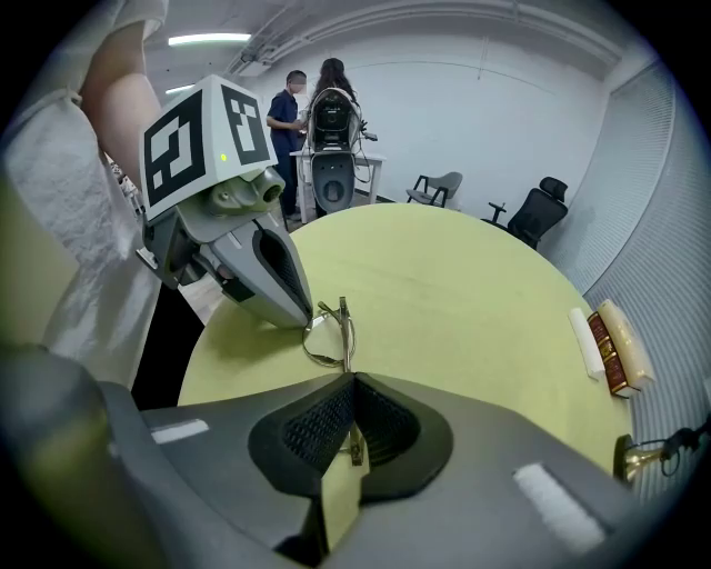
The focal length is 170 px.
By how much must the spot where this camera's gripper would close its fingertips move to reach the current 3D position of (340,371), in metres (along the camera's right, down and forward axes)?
(-0.006, 0.023, 0.036)

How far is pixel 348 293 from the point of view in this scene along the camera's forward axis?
0.207 metres

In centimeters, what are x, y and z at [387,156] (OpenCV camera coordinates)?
(49.3, -200.6, 215.0)

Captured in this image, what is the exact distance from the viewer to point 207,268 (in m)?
0.098

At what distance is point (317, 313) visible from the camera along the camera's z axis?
0.602ft

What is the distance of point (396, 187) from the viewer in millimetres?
2361

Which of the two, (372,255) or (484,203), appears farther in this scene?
(484,203)

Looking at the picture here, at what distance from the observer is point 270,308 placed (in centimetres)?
12.2

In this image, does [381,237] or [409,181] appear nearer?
[381,237]

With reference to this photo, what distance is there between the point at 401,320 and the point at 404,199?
2.711 meters

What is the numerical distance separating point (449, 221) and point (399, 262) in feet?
1.026

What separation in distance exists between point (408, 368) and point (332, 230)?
271 millimetres

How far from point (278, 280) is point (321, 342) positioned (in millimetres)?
75

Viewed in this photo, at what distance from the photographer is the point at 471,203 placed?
69.59 inches

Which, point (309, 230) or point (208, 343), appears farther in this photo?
point (309, 230)

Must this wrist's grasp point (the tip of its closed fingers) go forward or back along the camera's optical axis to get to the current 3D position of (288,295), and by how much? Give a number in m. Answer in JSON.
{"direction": "forward", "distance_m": 0.026}

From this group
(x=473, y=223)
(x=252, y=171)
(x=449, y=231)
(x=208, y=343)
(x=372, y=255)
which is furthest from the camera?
(x=473, y=223)

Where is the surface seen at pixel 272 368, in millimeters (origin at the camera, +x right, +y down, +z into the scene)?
(-76, 75, 138)

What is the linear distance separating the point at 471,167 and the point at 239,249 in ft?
8.225

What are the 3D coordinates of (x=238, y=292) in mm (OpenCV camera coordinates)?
(-83, 4, 105)

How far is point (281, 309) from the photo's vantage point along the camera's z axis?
12.6cm

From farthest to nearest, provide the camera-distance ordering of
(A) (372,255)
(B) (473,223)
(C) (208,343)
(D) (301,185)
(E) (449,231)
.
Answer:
(D) (301,185) → (B) (473,223) → (E) (449,231) → (A) (372,255) → (C) (208,343)

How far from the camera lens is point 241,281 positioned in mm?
100

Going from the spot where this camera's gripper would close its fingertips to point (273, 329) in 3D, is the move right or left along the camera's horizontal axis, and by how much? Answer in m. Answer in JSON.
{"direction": "left", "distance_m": 0.079}

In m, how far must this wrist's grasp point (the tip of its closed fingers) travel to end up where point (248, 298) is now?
0.083

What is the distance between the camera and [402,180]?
222.9cm

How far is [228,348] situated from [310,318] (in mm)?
95
